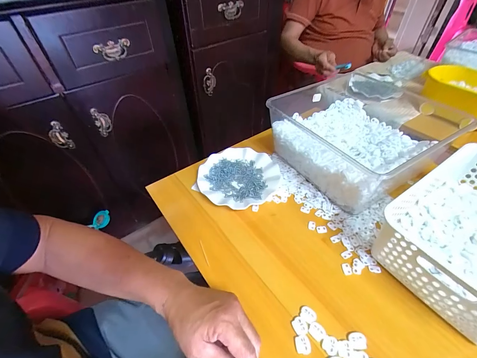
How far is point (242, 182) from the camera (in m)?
0.54
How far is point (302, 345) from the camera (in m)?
0.33
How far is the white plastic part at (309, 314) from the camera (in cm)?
35.2
